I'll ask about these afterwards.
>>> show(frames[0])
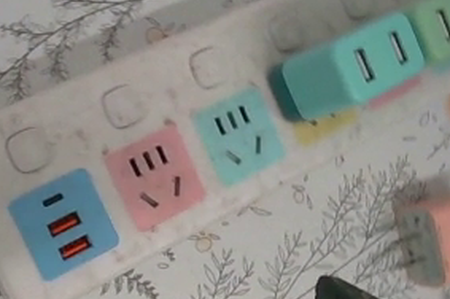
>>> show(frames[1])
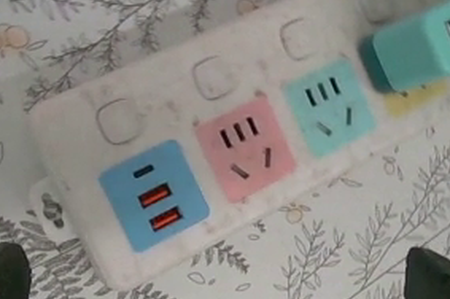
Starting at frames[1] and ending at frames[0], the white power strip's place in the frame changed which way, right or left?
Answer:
left
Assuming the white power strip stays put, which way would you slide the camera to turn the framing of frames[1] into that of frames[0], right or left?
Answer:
right
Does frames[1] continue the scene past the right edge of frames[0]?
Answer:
no
